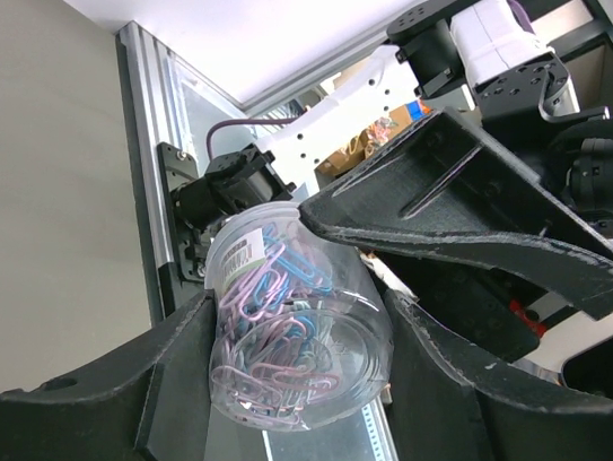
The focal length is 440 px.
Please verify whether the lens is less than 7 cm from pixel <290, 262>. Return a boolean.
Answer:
false
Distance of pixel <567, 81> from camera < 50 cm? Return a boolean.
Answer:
true
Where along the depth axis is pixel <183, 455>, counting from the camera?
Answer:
~9.8 cm
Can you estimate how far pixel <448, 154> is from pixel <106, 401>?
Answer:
~14.2 cm
